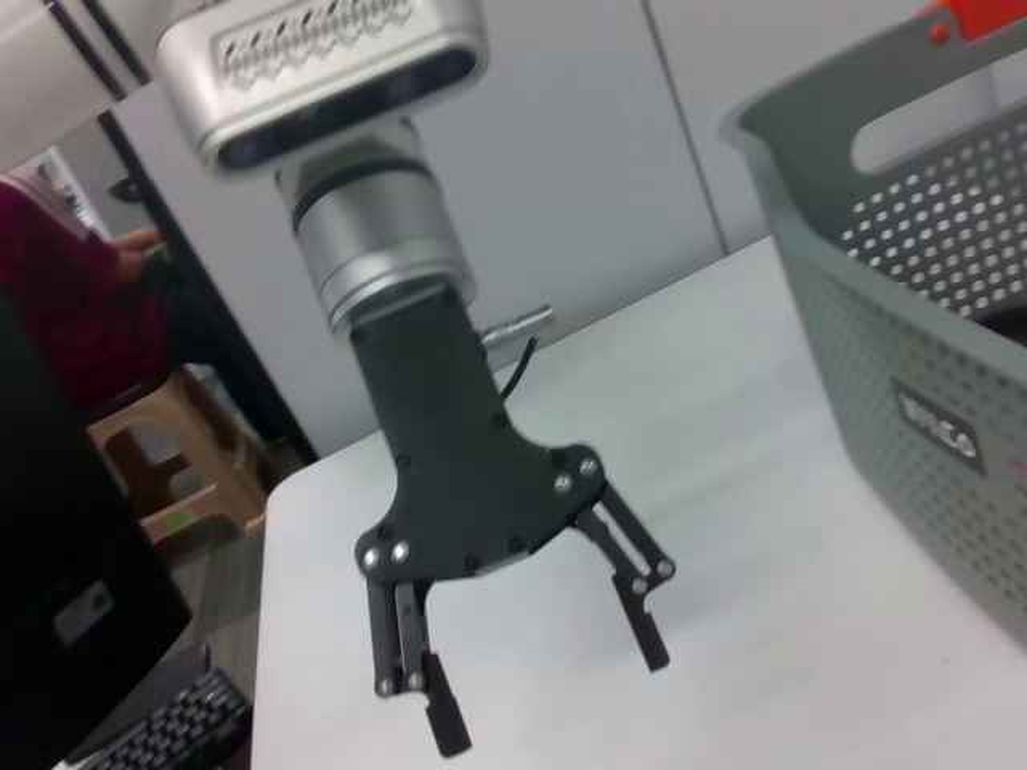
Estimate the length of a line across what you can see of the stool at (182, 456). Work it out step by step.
Physical span: about 33.8 cm
Edges: (141, 385), (217, 516)
Span in the image = sqrt((217 - 141)^2 + (516 - 385)^2) = 151 px
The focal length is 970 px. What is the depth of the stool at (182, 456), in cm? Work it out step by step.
Depth = focal length * physical span / span in the image = 970 * 33.8 / 151 = 217.1 cm
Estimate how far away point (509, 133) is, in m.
0.744
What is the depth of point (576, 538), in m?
0.553
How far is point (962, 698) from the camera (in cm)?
36.8
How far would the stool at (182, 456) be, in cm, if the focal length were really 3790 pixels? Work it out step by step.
Depth = focal length * physical span / span in the image = 3790 * 33.8 / 151 = 848.4 cm
